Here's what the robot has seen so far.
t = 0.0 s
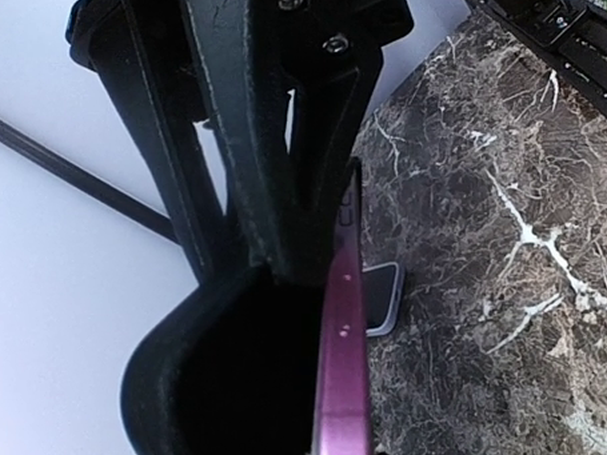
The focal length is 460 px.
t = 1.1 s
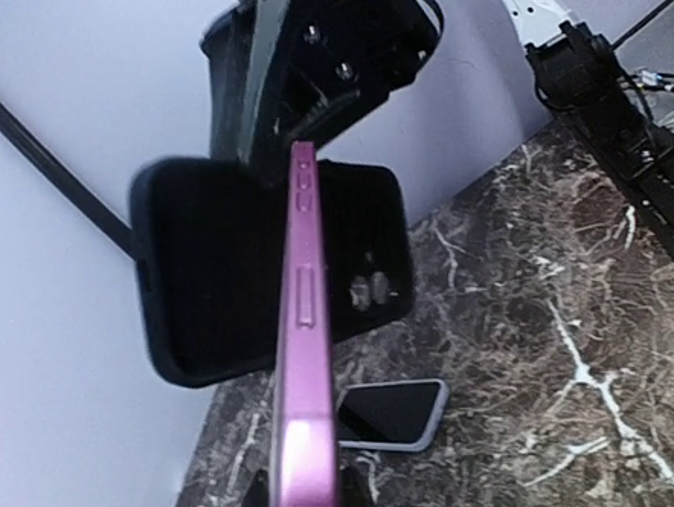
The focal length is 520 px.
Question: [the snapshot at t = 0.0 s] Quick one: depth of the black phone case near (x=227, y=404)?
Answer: In camera coordinates, the black phone case near (x=227, y=404) has a depth of 7.2 cm.

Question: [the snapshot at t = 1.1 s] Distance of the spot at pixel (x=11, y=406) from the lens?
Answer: From where the picture was taken, the spot at pixel (x=11, y=406) is about 60.9 cm away.

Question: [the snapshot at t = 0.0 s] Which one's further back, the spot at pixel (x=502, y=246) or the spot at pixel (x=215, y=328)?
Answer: Depth comparison of the spot at pixel (x=502, y=246) and the spot at pixel (x=215, y=328): the farther is the spot at pixel (x=502, y=246).

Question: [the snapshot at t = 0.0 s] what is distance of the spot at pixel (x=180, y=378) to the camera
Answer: The spot at pixel (x=180, y=378) appears at a camera distance of 6.7 cm.

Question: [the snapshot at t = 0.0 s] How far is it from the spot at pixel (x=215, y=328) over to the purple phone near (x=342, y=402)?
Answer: The actual distance between the spot at pixel (x=215, y=328) and the purple phone near (x=342, y=402) is close to 2.5 cm.

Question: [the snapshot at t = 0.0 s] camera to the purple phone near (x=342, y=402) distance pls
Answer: The purple phone near (x=342, y=402) is at a depth of 6.3 cm.

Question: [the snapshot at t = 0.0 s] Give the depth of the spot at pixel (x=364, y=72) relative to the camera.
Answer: The spot at pixel (x=364, y=72) lies at roughly 12.0 cm from the camera.

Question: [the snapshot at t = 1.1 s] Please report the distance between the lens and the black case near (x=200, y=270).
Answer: Along the camera's viewing axis, the black case near (x=200, y=270) is 16.1 cm out.

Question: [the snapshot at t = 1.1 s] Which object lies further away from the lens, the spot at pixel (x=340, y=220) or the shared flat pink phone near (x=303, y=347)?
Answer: Of the two, the spot at pixel (x=340, y=220) and the shared flat pink phone near (x=303, y=347), the farther is the spot at pixel (x=340, y=220).

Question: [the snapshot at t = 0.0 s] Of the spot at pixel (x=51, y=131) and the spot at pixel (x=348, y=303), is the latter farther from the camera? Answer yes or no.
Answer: no

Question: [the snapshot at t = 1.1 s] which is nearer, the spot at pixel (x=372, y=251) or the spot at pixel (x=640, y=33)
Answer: Of the spot at pixel (x=372, y=251) and the spot at pixel (x=640, y=33), the one in front from the camera's view is the spot at pixel (x=372, y=251).

